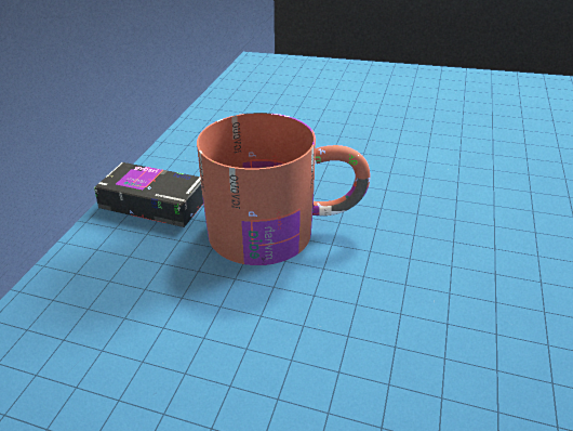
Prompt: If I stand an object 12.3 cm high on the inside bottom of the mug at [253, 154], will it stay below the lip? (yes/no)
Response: No

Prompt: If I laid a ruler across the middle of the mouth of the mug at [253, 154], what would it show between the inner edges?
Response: 7.3 cm

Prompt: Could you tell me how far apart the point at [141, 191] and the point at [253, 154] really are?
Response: 8.7 cm

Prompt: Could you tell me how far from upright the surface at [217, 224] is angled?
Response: 2 degrees

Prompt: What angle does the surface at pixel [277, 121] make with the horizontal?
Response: 90 degrees

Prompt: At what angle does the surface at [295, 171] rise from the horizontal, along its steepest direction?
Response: 90 degrees

